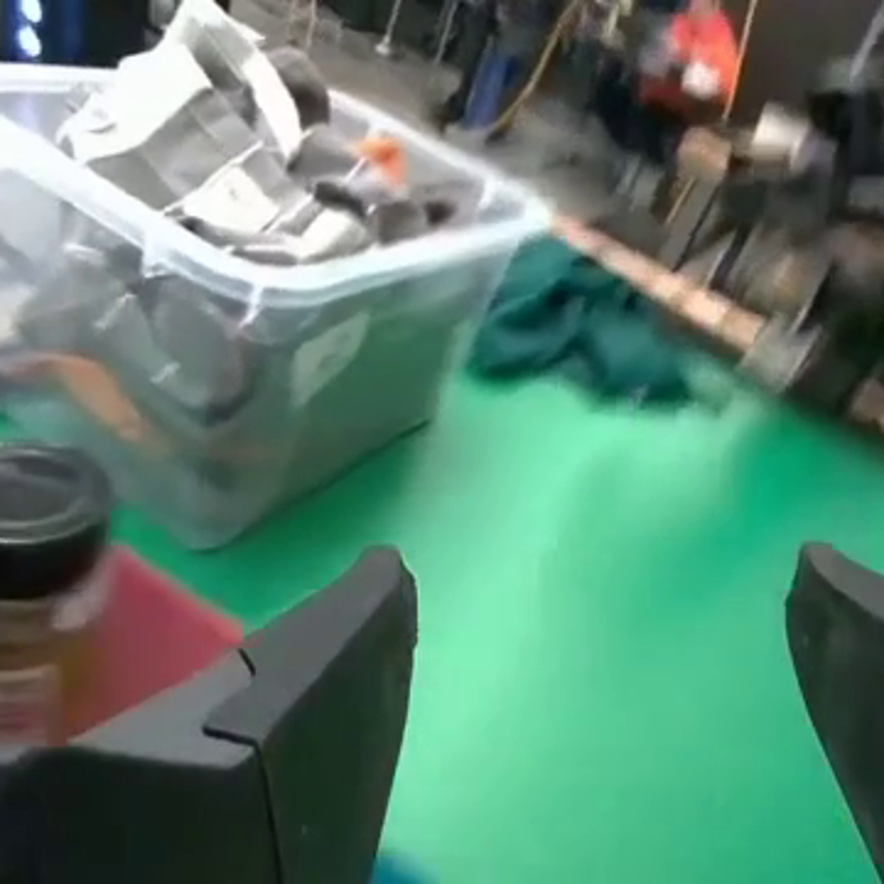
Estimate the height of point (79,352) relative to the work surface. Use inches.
2.7 inches.
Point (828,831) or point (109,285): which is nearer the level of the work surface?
Point (828,831).
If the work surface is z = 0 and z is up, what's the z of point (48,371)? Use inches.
1.9 inches.
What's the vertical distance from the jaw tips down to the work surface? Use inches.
8.3 inches.
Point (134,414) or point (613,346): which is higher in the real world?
Point (134,414).
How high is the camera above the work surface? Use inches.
11.1 inches.
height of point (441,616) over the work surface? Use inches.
0.0 inches.
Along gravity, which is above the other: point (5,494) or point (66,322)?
Point (5,494).
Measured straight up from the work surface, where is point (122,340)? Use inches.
3.5 inches.
